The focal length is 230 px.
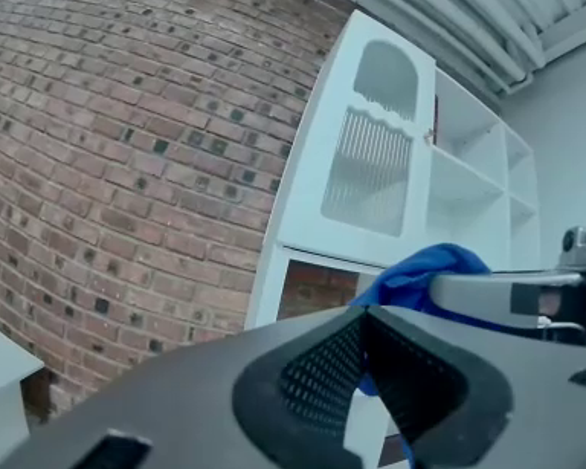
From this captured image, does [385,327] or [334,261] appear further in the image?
[334,261]

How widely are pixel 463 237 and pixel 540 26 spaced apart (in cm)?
167.6

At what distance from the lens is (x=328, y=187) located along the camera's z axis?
1.344ft

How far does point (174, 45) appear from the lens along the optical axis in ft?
2.14

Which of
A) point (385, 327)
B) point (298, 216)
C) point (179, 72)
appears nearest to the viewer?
point (385, 327)

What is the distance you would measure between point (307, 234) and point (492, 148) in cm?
81.8

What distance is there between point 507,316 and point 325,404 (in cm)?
11.4

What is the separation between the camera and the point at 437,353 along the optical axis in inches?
2.44

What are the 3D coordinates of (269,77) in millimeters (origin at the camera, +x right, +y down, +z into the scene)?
(-113, -544, 721)

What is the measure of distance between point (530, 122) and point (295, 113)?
1499 millimetres

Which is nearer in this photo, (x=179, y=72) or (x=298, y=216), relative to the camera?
(x=298, y=216)

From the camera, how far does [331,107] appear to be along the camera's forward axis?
41.2 centimetres

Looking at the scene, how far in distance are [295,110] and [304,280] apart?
0.56m

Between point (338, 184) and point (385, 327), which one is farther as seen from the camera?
point (338, 184)

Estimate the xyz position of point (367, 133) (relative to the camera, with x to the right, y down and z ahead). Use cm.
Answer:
(14.8, -21.1, 43.3)

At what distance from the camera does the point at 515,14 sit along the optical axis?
23.28 inches

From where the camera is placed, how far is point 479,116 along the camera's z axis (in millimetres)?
610

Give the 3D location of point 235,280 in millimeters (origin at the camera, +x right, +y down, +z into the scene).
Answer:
(-162, 129, 680)

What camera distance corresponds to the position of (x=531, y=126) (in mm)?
824

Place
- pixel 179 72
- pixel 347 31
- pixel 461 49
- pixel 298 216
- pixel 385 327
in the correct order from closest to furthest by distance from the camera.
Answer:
pixel 385 327, pixel 298 216, pixel 347 31, pixel 179 72, pixel 461 49

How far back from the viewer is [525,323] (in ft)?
0.29

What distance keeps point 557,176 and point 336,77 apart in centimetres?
135.1

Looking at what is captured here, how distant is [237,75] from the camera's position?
0.70 m
